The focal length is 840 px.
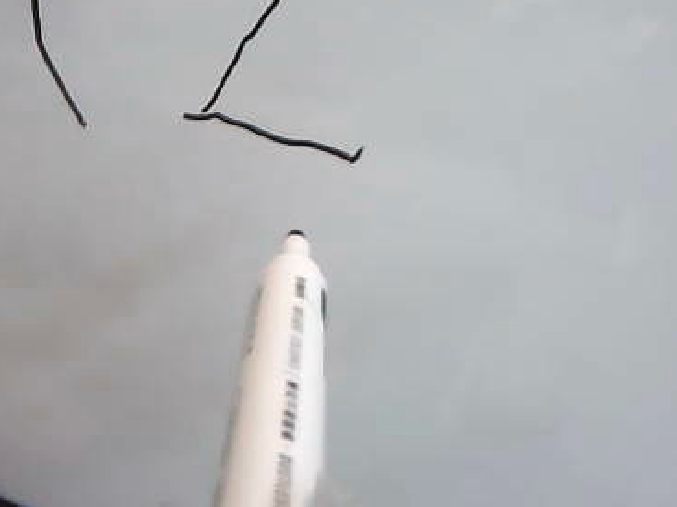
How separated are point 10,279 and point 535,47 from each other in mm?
270

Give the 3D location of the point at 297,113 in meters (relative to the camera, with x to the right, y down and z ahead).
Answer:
(-0.015, -0.053, 0.316)

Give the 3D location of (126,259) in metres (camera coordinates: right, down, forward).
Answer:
(-0.095, 0.002, 0.375)

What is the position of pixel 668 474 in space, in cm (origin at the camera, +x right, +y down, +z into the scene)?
(12.7, 8.5, 33.1)

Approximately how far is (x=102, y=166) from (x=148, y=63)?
0.181 ft

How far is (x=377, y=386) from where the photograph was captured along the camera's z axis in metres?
0.36

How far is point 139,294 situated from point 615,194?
211 millimetres

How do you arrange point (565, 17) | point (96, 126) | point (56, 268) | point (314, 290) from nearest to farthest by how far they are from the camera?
point (314, 290)
point (565, 17)
point (96, 126)
point (56, 268)

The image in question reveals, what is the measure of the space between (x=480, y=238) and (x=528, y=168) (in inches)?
1.31

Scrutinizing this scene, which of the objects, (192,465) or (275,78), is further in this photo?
(192,465)

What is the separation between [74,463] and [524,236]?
0.901 feet

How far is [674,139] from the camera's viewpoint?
0.28 m

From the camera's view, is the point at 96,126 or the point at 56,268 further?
the point at 56,268

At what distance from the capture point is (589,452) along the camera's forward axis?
339 mm

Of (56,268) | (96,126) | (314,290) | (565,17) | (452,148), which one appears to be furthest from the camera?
(56,268)

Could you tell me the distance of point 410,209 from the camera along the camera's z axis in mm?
318

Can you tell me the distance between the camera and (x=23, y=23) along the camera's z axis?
0.34 m

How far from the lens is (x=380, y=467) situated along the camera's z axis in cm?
37.7

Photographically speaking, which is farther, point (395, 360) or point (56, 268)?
point (56, 268)

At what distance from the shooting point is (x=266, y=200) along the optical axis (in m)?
0.34

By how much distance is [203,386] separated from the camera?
392 mm

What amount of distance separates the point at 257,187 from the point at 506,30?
0.12 meters

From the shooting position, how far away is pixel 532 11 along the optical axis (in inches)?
10.71
